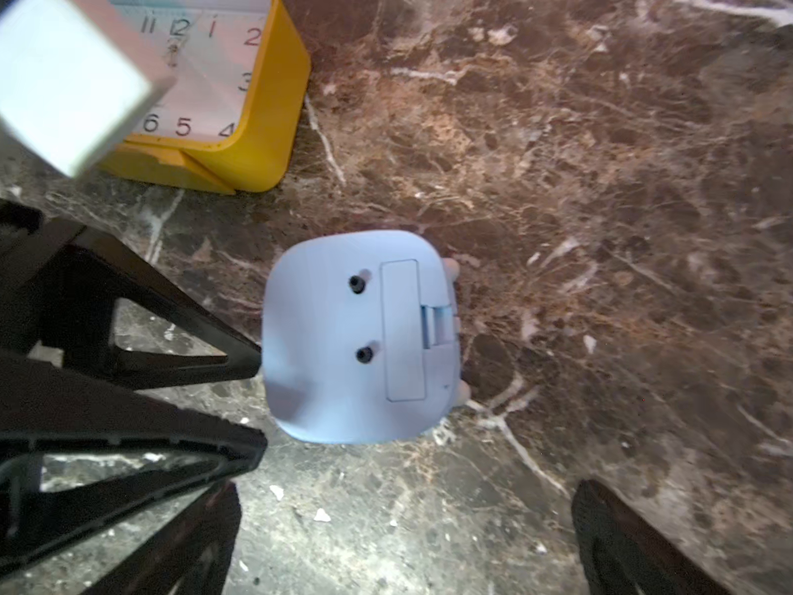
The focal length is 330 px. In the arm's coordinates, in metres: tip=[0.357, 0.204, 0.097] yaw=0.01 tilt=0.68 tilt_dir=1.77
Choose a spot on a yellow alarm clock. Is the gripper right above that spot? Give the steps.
Yellow alarm clock: pixel (214, 137)
Going straight down, the gripper lands at: (429, 442)
Gap right in the picture ≈ -0.116 m
Gap up in the picture ≈ 0.152 m
Picture right, in the arm's axes = (cos(yaw), sin(yaw)) = (cos(0.01), sin(0.01)) = (1.000, 0.010)
Picture up, in the arm's axes = (-sin(yaw), cos(yaw)) = (-0.010, 1.000)
Move = gap right × picture right + gap up × picture up = -0.116 × (1.000, 0.010) + 0.152 × (-0.010, 1.000) = (-0.118, 0.151) m
Target = tip + move = (0.357, 0.204) + (-0.118, 0.151) = (0.239, 0.355) m
Distance to move = √((-0.118)² + 0.151²) = 0.192 m
Lined up (within 0.02 m)? 0.192 ≥ 0.02, so no
